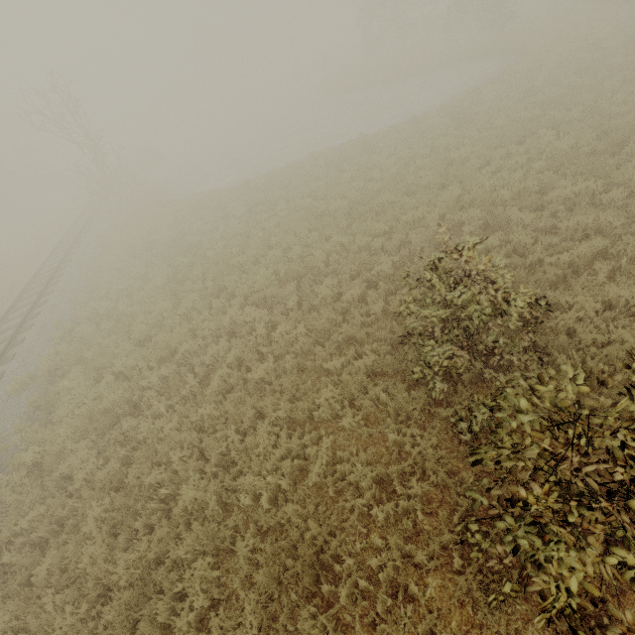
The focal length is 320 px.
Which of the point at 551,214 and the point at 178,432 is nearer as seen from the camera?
the point at 178,432

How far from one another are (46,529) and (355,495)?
6183 millimetres

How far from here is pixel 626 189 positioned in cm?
768

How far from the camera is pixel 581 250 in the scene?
6.47 meters

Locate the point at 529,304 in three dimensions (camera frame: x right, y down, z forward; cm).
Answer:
(325, -21, 487)

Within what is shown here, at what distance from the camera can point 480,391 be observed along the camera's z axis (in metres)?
5.64

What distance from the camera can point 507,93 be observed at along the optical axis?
50.4 ft

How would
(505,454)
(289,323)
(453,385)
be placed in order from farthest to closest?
1. (289,323)
2. (453,385)
3. (505,454)

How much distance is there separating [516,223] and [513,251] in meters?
0.78

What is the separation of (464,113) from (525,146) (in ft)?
23.1

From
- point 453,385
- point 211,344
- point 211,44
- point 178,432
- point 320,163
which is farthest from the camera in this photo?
point 211,44

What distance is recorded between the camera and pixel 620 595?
350cm

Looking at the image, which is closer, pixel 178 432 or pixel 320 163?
pixel 178 432

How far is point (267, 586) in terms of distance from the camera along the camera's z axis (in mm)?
4297

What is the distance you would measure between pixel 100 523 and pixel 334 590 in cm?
476

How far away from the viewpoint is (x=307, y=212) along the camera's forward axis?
12.7m

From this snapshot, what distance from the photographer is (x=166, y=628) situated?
465 cm

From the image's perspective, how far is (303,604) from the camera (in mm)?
4312

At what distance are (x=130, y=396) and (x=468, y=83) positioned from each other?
2501 centimetres

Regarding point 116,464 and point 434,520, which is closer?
point 434,520

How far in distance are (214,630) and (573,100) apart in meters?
18.5

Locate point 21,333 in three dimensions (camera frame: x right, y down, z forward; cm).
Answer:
(-1182, 65, 1267)

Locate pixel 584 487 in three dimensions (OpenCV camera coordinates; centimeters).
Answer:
(231, 147, 275)
